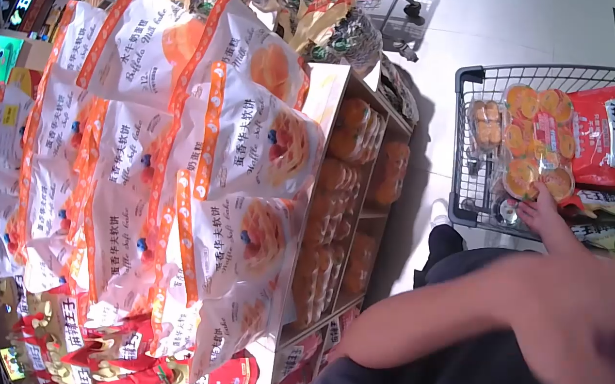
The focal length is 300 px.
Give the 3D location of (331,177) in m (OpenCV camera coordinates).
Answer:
(0.067, -0.042, 0.837)

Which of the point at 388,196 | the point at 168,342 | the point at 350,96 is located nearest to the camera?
the point at 168,342

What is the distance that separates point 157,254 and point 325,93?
20.86 inches

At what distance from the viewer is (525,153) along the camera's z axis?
51.2 centimetres

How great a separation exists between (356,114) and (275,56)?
0.924 feet

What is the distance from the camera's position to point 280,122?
22.89 inches

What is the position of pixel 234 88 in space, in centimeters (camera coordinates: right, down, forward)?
(-13.7, -18.6, 50.5)

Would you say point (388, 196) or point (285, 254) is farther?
point (388, 196)

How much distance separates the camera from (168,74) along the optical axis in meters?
0.508

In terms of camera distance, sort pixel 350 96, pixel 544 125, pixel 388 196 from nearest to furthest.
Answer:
1. pixel 544 125
2. pixel 350 96
3. pixel 388 196

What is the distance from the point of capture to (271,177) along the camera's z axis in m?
0.614

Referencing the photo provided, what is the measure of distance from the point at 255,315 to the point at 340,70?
61.5 centimetres

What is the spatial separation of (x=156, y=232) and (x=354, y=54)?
682 millimetres

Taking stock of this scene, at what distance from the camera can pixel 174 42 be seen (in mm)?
503

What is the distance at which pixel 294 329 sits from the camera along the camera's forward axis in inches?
34.36

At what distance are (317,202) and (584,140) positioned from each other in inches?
28.19

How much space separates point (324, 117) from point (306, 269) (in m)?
0.439

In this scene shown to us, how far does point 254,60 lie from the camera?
595mm

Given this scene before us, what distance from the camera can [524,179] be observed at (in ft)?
1.665

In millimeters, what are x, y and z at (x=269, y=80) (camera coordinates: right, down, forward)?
(-93, -251, 644)

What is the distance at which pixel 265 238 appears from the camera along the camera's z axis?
2.090 ft

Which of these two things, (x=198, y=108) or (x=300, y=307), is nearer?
(x=198, y=108)

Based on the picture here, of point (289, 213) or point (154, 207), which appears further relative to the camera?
point (289, 213)
